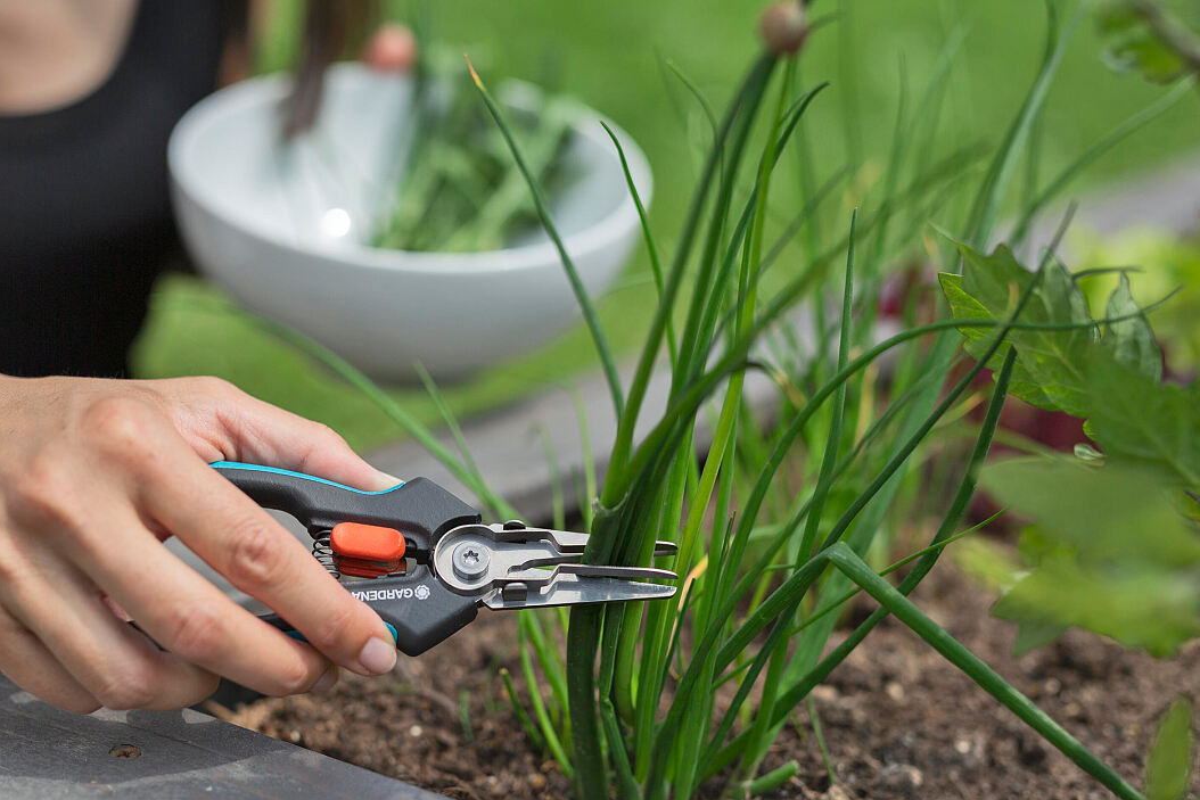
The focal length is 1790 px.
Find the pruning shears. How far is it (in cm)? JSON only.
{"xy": [438, 555], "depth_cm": 54.5}
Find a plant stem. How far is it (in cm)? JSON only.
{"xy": [979, 673], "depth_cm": 47.1}
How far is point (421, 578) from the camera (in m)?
0.541
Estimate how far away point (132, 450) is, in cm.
48.0
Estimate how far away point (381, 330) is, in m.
0.806
